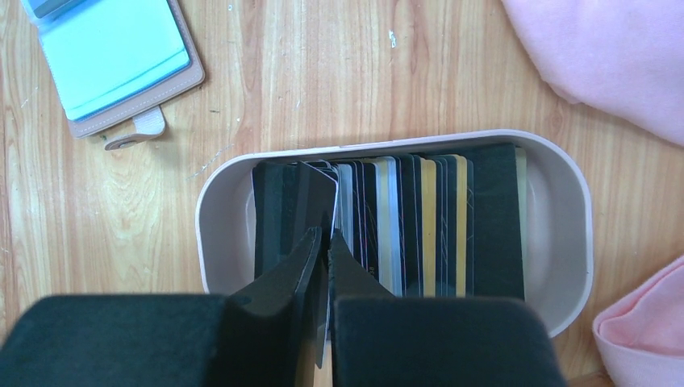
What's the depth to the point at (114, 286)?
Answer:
9.9 in, roughly.
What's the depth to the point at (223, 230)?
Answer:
8.0 in, roughly.
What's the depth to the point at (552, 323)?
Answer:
6.2 in, roughly.
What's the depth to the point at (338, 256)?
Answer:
4.3 in, roughly.
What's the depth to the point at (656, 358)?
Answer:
6.0 in, roughly.
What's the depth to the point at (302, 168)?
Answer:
7.0 in, roughly.
